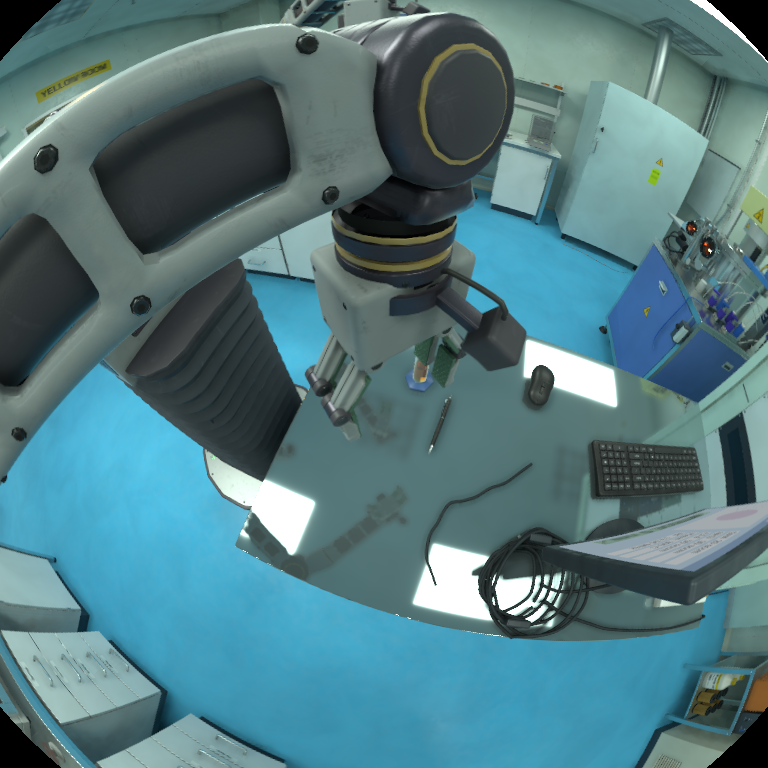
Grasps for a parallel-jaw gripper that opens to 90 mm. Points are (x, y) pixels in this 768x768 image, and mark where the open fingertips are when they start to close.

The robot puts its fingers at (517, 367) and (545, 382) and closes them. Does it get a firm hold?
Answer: No

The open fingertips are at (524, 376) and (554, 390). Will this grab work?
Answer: Yes

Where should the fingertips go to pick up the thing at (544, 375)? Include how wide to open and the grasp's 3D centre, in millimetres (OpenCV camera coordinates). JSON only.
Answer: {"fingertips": [[525, 382], [553, 393]], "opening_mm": 77, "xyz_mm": [367, 9, 649]}

